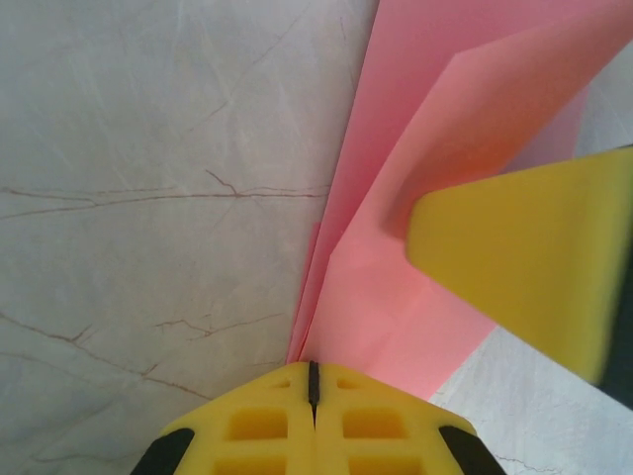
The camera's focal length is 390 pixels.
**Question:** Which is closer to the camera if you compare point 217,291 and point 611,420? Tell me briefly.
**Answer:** Point 217,291 is closer to the camera.

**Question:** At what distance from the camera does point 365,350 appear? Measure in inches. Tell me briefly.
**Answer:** Its depth is about 4.0 in.

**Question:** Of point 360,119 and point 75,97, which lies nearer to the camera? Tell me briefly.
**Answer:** Point 75,97, I think.

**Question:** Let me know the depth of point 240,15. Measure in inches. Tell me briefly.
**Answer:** Somewhere near 2.9 in.

